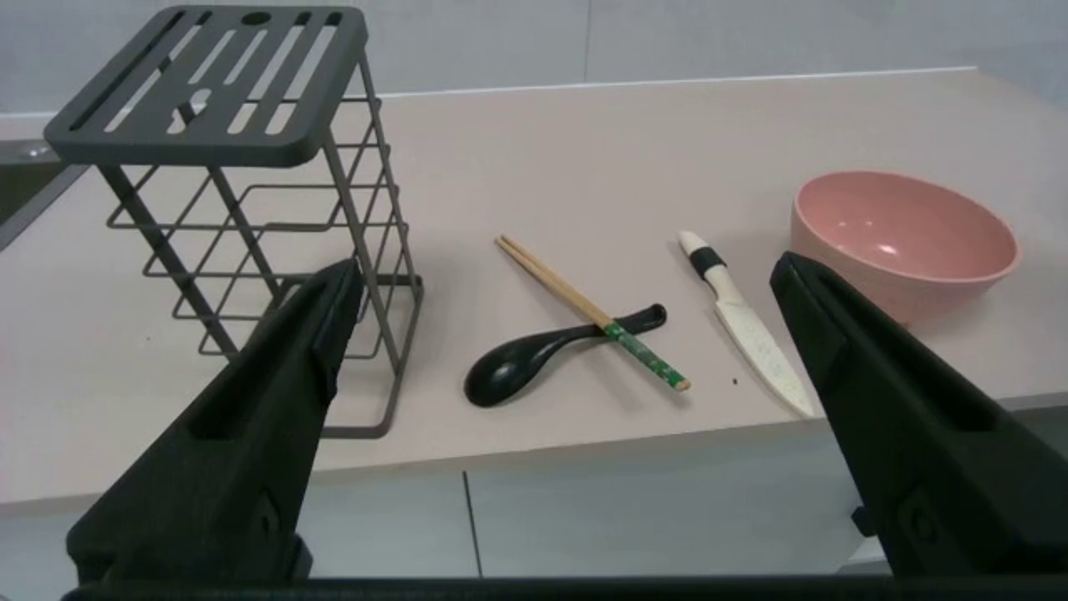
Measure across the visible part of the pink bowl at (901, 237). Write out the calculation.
Actual size: about 15.0 cm
Edge pixels: (814, 179), (982, 291)
Apparent size = sqrt((982 - 814)^2 + (291 - 179)^2) = 202 px
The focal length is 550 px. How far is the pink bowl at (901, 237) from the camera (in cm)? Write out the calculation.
Distance from the camera = focal length * actual size / apparent size = 550 * 15.0 / 202 = 40.8 cm
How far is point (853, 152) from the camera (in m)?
0.636
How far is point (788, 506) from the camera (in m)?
0.452
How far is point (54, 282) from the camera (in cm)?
45.7
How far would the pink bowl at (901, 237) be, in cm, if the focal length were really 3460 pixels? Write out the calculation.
Distance from the camera = focal length * actual size / apparent size = 3460 * 15.0 / 202 = 256.9 cm
